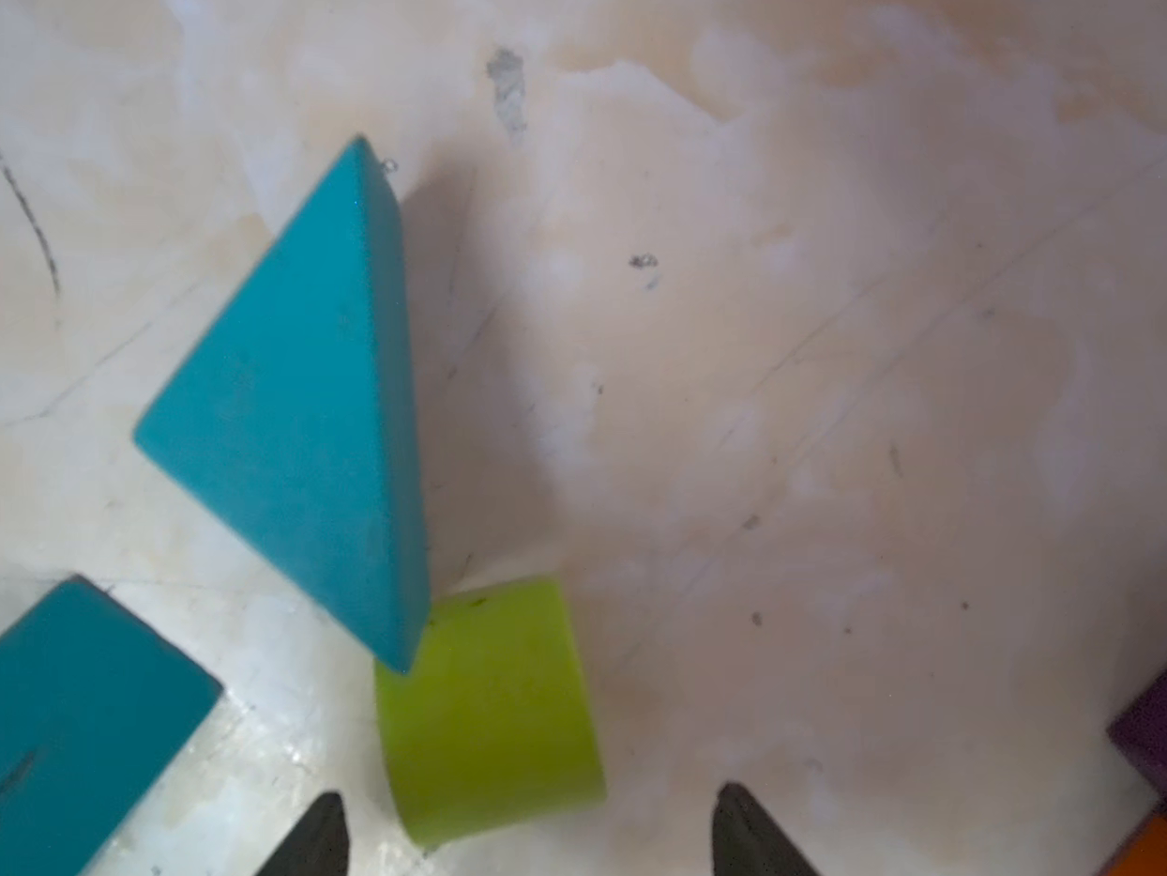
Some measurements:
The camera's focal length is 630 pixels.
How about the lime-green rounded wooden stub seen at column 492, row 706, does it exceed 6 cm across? nope
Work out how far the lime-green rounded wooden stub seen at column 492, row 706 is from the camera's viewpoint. It's roughly 0.089 m from the lens.
